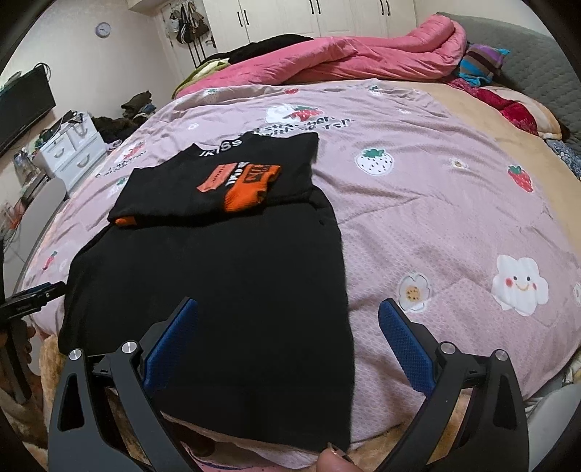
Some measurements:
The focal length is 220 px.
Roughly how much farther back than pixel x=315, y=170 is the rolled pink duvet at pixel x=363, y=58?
~428 millimeters.
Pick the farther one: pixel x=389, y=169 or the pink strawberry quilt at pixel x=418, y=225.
Pixel x=389, y=169.
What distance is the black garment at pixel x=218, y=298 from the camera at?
~192 millimeters.
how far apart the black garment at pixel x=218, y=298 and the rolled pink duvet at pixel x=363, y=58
~1109 millimeters.
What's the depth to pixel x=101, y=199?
~419 millimeters.
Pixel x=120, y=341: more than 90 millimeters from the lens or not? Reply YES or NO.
YES.
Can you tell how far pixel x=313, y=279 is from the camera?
~181 millimeters.
